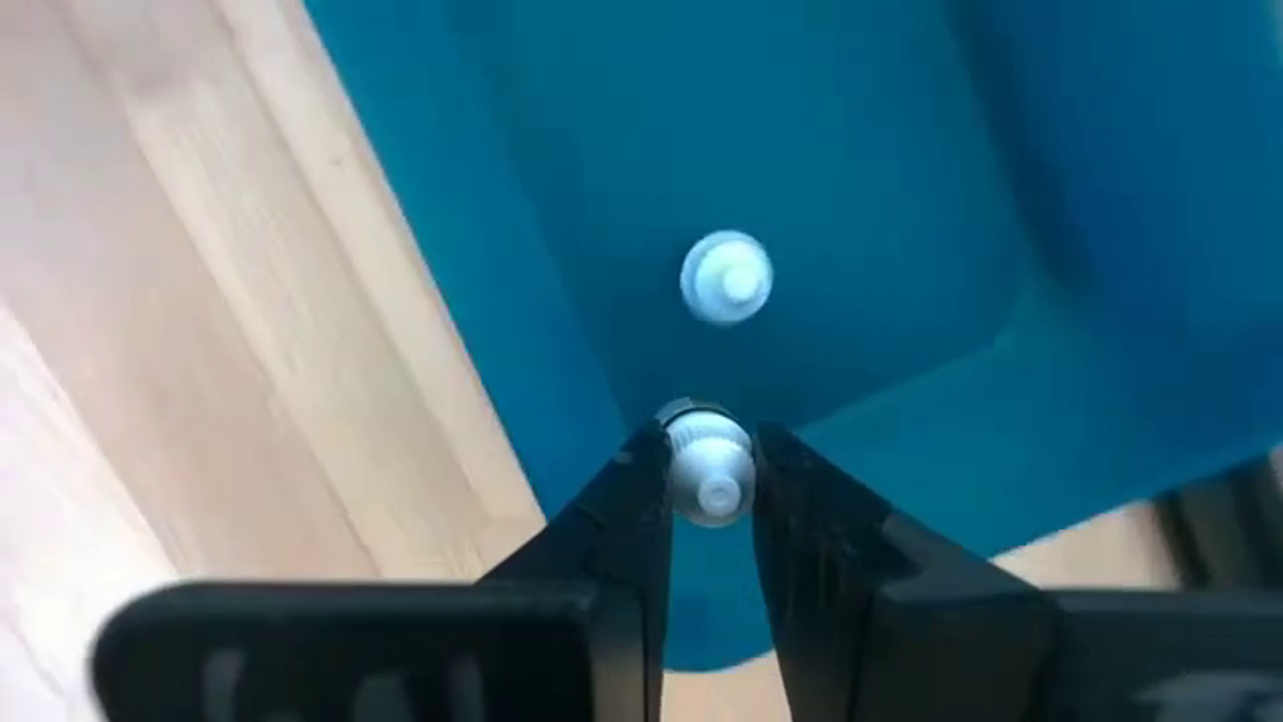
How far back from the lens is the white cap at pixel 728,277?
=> about 0.137 m
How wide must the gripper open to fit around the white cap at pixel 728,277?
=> about 0.020 m
